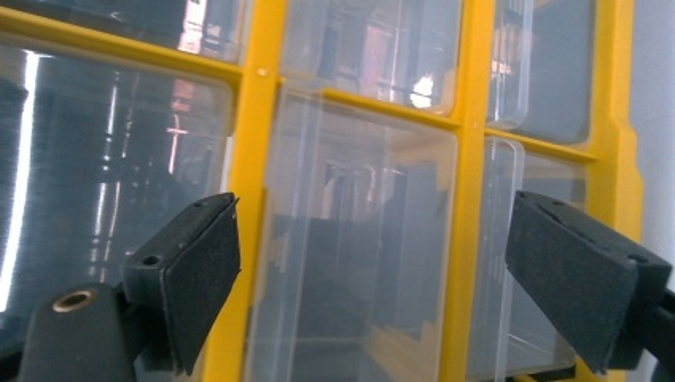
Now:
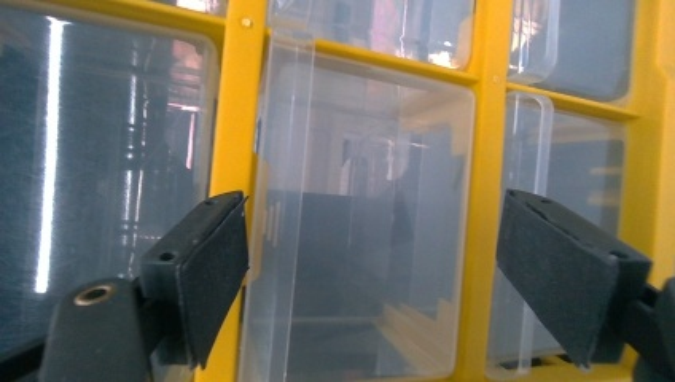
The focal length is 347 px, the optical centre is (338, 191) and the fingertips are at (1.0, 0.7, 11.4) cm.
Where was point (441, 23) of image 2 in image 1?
[427, 74]
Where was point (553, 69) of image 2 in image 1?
[524, 118]
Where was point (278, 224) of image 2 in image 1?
[286, 252]
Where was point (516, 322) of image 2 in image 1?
[492, 344]
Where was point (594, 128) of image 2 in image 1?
[560, 168]
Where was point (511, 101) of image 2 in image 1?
[489, 144]
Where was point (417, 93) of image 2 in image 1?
[406, 133]
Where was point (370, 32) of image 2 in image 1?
[360, 80]
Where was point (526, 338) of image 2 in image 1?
[500, 359]
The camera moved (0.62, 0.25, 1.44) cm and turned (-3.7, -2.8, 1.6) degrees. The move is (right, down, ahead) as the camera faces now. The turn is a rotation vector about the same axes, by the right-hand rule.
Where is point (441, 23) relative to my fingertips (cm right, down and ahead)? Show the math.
Same point in image 1: (427, 74)
Lens distortion: small
With the camera's turn undone = (427, 74) rotated by (3.7, 2.8, -1.6) degrees = (444, 44)
Shift in y = 44 − 23 = 21 px
Pixels from centre = 44 − 191 = -147 px
Depth = (focal length × move down − pixels from centre × move ahead) / shift = (347 × 0.25 − (-147) × 1.44) / 21 = (86.75 − (-211.68)) / 21 = 298.43 / 21 = 14.2 cm
Right of the camera = (x − centre x) × depth / focal length = (441 − 338) × 14.2 / 347 = 4.2 cm
Down from the camera = (y − centre y) × depth / focal length = (23 − 191) × 14.2 / 347 = -6.9 cm
Offset = (right, down, depth) − fingertips = (4.2, -6.9, 14.2) − (1.0, 0.7, 11.4) = (3.2, -7.6, 2.8) cm
Is that point where the fingertips would close? no
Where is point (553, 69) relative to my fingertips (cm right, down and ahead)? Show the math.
Same point in image 1: (524, 118)
Lens distortion: small
With the camera's turn undone = (524, 118) rotated by (3.7, 2.8, -1.6) degrees = (547, 86)
Shift in y = 86 − 69 = 17 px
Pixels from centre = 86 − 191 = -105 px
Depth = (focal length × move down − pixels from centre × move ahead) / shift = (347 × 0.25 − (-105) × 1.44) / 17 = (86.75 − (-151.2)) / 17 = 237.95 / 17 = 14.0 cm
Right of the camera = (x − centre x) × depth / focal length = (553 − 338) × 14.0 / 347 = 8.7 cm
Down from the camera = (y − centre y) × depth / focal length = (69 − 191) × 14.0 / 347 = -4.9 cm
Offset = (right, down, depth) − fingertips = (8.7, -4.9, 14.0) − (1.0, 0.7, 11.4) = (7.7, -5.6, 2.6) cm
Is that point where the fingertips would close? no
